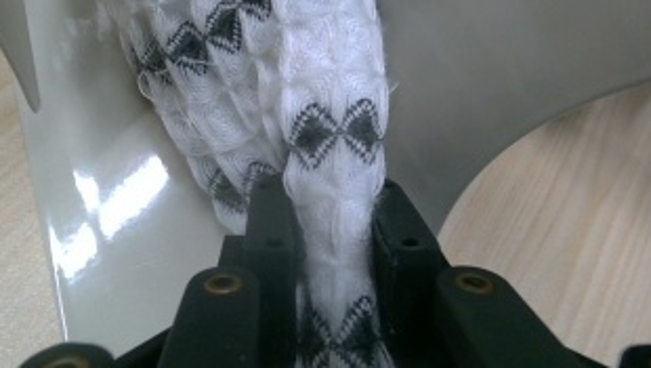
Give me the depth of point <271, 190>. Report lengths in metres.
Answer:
approximately 0.091 metres
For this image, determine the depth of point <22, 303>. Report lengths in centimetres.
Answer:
approximately 9.8 centimetres
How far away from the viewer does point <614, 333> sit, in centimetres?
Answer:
approximately 15.0 centimetres
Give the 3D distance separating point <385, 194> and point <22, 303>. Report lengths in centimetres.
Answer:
approximately 8.5 centimetres
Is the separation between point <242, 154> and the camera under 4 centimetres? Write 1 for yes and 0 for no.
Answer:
0
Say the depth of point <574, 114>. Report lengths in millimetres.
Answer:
approximately 179 millimetres
